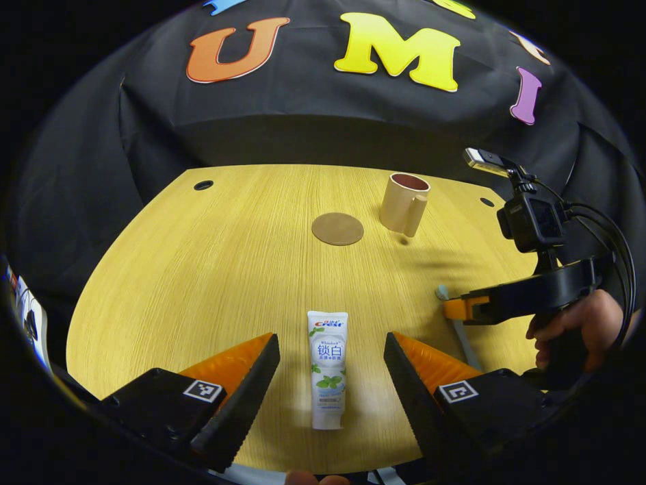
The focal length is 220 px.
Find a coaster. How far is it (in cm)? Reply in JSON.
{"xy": [337, 228], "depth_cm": 34.6}
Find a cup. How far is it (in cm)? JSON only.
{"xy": [404, 203], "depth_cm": 31.9}
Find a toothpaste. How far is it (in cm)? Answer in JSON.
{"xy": [328, 324], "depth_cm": 20.6}
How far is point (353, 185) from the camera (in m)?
0.467
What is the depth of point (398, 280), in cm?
28.2
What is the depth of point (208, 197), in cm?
38.6
